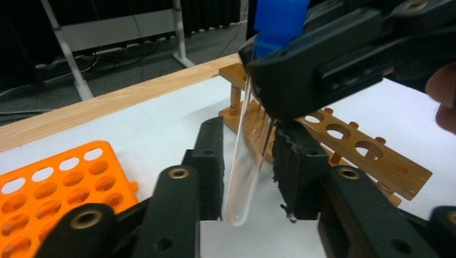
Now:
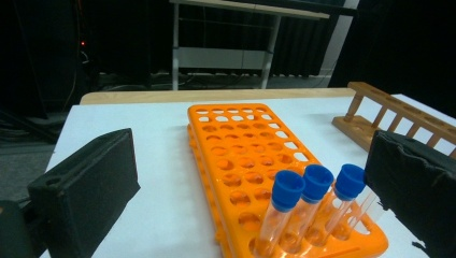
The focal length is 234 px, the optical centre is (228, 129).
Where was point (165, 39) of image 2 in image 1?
[44, 17]
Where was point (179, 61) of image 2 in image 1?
[69, 45]
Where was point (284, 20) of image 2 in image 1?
out of view
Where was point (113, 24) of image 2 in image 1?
out of view
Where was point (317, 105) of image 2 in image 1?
[205, 94]
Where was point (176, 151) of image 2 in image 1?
out of view
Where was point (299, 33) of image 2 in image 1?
out of view
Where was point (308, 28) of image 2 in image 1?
out of view
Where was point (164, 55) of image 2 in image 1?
[52, 38]
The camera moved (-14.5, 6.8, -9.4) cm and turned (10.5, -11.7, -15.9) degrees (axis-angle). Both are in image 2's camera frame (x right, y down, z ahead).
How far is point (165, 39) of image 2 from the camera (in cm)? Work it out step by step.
In image 1: (44, 17)
Lens distortion: small
With the camera's turn undone = (44, 17) rotated by (-10.5, 11.7, 15.9) degrees = (145, 43)
Shift in x = 145 - 165 = -20 px
Pixels from centre = 145 - 228 = -83 px
Depth = (focal length * move right - pixels from centre * move ahead) / shift = (234 * (-14.5) - (-83) * (-9.4)) / (-20) = (-3393 - 780.2) / (-20) = -4173.2 / (-20) = 208.7 cm
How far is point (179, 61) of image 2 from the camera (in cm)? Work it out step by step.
In image 1: (69, 45)
Lens distortion: small
With the camera's turn undone = (69, 45) rotated by (-10.5, 11.7, 15.9) degrees = (156, 68)
Shift in x = 156 - 179 = -23 px
Pixels from centre = 156 - 228 = -72 px
Depth = (focal length * move right - pixels from centre * move ahead) / shift = (234 * (-14.5) - (-72) * (-9.4)) / (-23) = (-3393 - 676.8) / (-23) = -4069.8 / (-23) = 176.9 cm
